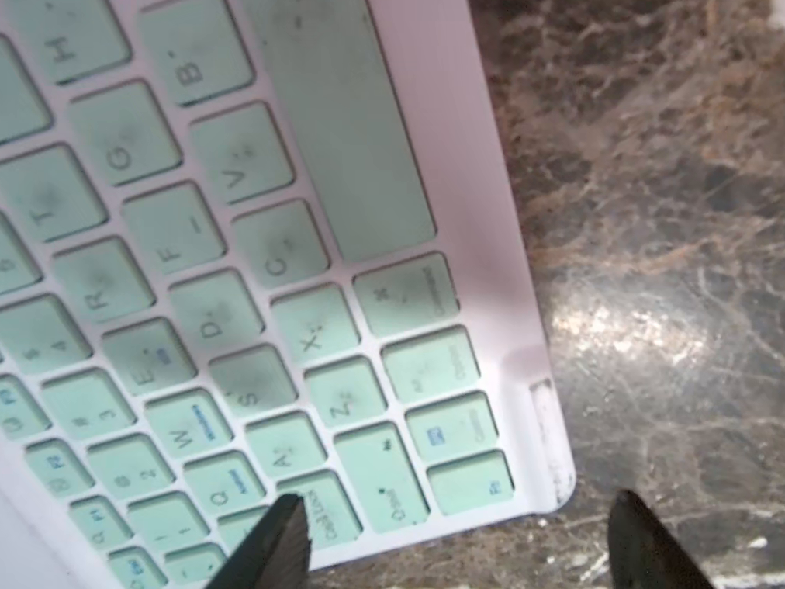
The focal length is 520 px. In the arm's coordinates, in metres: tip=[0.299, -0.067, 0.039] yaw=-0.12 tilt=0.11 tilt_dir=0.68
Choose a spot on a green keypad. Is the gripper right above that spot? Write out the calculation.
Green keypad: pixel (370, 449)
Spot straight below the gripper: (446, 417)
Offset right in the image: about -0.018 m
Offset up in the image: about -0.008 m
Image right, in the arm's axes = (cos(yaw), sin(yaw)) = (cos(-0.12), sin(-0.12)) = (0.993, -0.120)
Image up, in the arm's axes = (-sin(yaw), cos(yaw)) = (0.120, 0.993)
Move = offset right * image right + offset up * image up = -0.018 * (0.993, -0.120) + (-0.008) * (0.120, 0.993) = (-0.019, -0.006) m
Goal = tip + move = (0.299, -0.067) + (-0.019, -0.006) = (0.280, -0.073) m
Length of the move = sqrt((-0.019)^2 + (-0.006)^2) = 0.01992 m
Lined up (within 0.02 m)? 0.01992 < 0.02, so yes
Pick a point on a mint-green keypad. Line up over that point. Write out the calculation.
Mint-green keypad: pixel (189, 32)
Spot straight below the gripper: (446, 417)
Offset right in the image: about -0.041 m
Offset up in the image: about 0.078 m
Image right, in the arm's axes = (cos(yaw), sin(yaw)) = (cos(-0.12), sin(-0.12)) = (0.993, -0.120)
Image up, in the arm's axes = (-sin(yaw), cos(yaw)) = (0.120, 0.993)
Move = offset right * image right + offset up * image up = -0.041 * (0.993, -0.120) + 0.078 * (0.120, 0.993) = (-0.031, 0.082) m
Goal = tip + move = (0.299, -0.067) + (-0.031, 0.082) = (0.268, 0.015) m
Length of the move = sqrt((-0.031)^2 + 0.082^2) = 0.088 m
Lined up already (within 0.02 m)? 0.088 >= 0.02, so no
